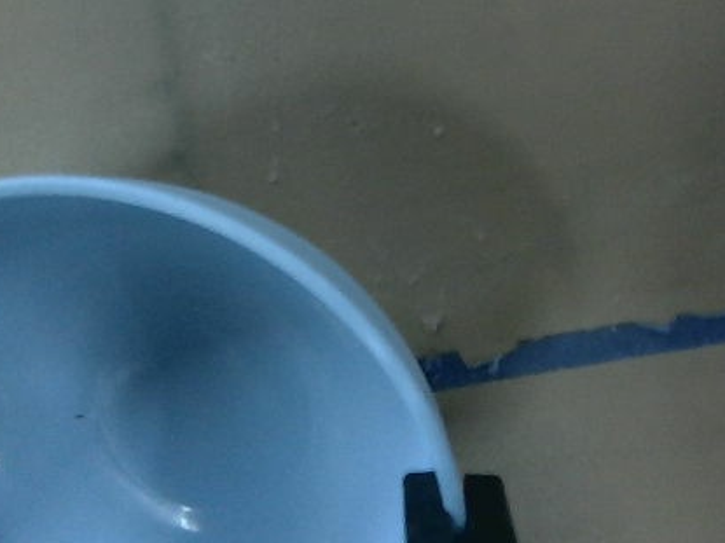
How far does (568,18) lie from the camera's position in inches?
8.00

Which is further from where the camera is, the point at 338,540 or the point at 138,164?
the point at 138,164

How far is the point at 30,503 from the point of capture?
0.195m

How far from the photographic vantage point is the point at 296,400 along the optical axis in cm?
19.5

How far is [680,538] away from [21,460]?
0.562 ft

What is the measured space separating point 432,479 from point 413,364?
3.6cm

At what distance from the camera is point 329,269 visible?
173 mm

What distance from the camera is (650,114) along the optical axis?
0.673ft

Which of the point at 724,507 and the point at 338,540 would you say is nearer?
the point at 338,540

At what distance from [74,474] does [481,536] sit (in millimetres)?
109

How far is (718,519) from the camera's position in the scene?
222mm

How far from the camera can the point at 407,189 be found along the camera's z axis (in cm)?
21.4

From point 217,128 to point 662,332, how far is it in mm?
131

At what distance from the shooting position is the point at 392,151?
0.213m

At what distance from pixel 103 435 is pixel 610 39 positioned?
0.161 metres

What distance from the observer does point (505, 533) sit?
134 millimetres

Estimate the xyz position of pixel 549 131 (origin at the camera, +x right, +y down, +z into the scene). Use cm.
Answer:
(4.9, -3.7, 20.8)

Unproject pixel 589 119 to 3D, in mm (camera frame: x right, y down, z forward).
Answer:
(59, -40, 207)

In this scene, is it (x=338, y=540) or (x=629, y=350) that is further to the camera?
(x=629, y=350)

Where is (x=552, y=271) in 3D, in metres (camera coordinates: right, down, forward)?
(0.051, 0.000, 0.214)

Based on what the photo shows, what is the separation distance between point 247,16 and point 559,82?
8.4 cm
